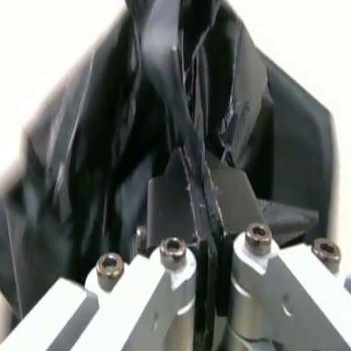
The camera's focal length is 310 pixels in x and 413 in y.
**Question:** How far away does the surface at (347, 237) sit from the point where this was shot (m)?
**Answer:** 0.274 m

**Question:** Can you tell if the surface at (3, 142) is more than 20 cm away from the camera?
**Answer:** yes

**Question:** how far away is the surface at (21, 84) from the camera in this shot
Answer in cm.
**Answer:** 37.3 cm

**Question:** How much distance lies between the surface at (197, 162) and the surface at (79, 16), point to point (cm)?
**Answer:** 29.6 cm

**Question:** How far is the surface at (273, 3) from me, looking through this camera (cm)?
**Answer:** 30.0 cm

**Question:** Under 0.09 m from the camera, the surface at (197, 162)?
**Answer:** no

